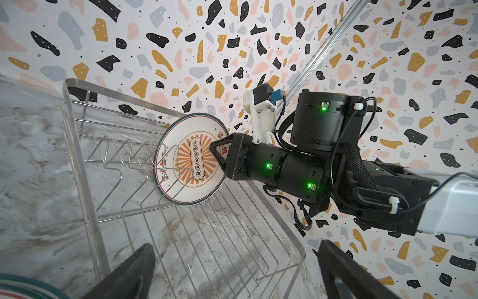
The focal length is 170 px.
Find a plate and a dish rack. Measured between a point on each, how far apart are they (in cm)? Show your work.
Plate: pixel (190, 176), depth ~ 33.8 cm
Dish rack: pixel (229, 250), depth ~ 36.3 cm
Gap in the image plane ~ 17.3 cm
Depth gap = 36.3 - 33.8 = 2.5 cm
Straight-line distance = sqrt(gap in the image plane**2 + depth gap**2) = sqrt(17.3**2 + 2.5**2) = 17.5 cm
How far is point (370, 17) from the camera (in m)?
0.66
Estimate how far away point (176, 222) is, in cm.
32.9
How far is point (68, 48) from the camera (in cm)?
35.5
